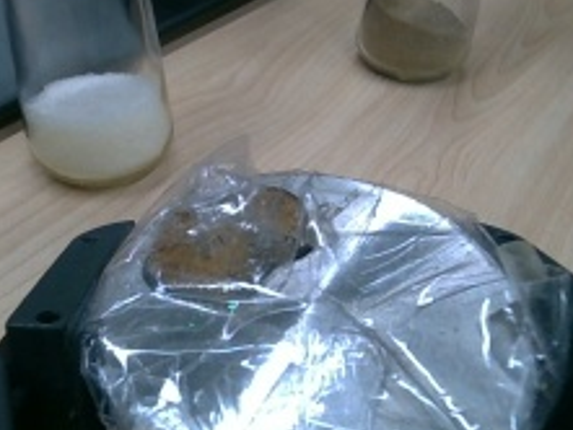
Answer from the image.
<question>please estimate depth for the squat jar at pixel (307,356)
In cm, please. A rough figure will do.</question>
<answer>That's 7 cm.</answer>
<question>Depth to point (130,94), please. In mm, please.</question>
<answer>It's 265 mm away.</answer>
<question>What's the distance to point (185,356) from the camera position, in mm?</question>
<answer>Close to 69 mm.</answer>
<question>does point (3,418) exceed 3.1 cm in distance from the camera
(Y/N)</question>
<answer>Y</answer>
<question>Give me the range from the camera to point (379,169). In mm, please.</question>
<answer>It's about 322 mm away.</answer>
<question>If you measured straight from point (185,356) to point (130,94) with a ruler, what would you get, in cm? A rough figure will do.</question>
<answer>Around 22 cm, point to point.</answer>
